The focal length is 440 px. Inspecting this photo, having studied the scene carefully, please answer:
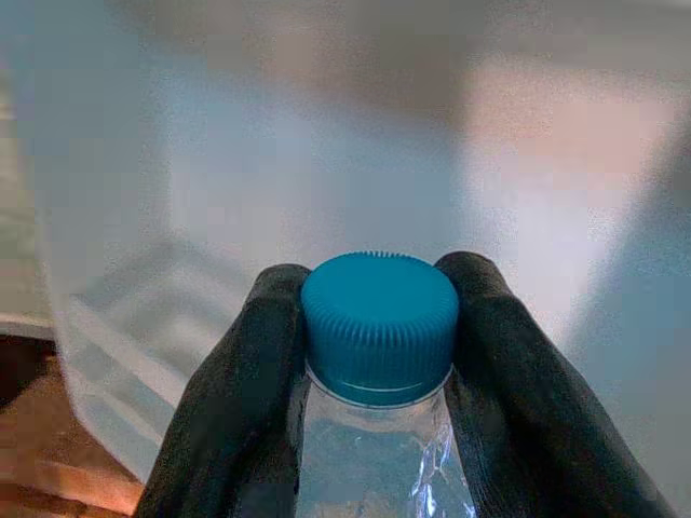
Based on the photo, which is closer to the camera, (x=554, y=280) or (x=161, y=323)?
(x=554, y=280)

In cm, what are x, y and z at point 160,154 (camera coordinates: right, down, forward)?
(-11.0, -5.9, 26.0)

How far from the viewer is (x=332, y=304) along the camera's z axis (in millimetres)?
76

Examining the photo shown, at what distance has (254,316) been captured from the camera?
0.235ft

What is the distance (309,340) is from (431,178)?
138 mm

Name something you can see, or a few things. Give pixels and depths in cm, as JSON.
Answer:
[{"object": "blue cap", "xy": [380, 327], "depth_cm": 7.0}]

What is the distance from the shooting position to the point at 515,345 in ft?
0.213

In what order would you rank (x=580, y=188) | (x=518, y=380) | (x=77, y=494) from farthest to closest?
(x=77, y=494), (x=580, y=188), (x=518, y=380)

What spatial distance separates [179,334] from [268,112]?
0.185 metres

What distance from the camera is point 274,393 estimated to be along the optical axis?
0.059 m

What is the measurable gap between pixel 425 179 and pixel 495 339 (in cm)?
14.0

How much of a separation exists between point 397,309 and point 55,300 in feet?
0.849

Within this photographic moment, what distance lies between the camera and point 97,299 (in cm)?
27.4

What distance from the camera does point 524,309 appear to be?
0.074m

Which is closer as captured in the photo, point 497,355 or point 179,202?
point 497,355

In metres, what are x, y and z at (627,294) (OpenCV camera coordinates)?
(0.108, 0.015, 0.167)

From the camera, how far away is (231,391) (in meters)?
0.061

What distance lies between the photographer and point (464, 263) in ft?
0.289
